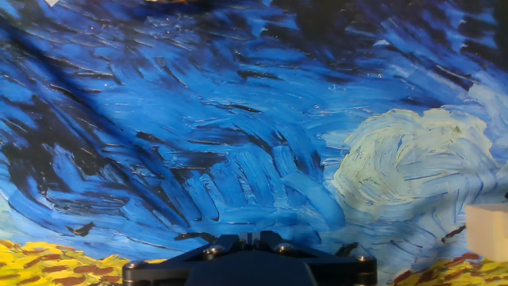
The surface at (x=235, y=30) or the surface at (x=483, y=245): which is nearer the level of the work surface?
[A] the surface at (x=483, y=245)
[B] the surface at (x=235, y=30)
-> B
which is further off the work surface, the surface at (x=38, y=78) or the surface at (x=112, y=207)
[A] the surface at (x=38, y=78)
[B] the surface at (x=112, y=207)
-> A
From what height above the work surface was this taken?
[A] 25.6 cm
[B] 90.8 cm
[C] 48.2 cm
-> C
